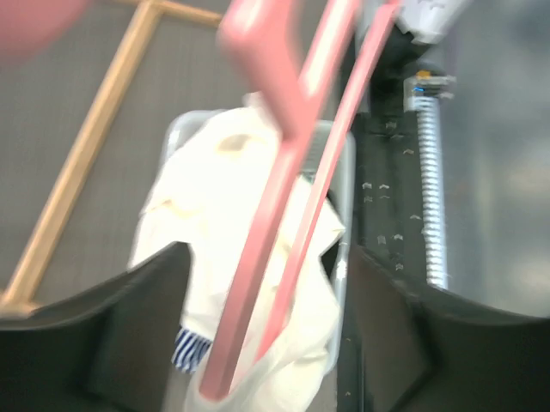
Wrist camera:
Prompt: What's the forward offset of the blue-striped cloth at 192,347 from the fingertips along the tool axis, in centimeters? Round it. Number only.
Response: 5

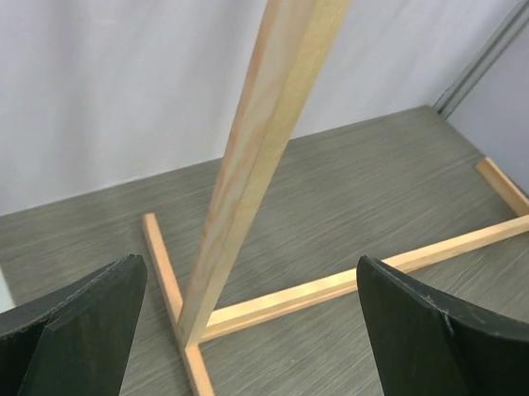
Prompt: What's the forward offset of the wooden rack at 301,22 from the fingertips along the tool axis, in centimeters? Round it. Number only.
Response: 5

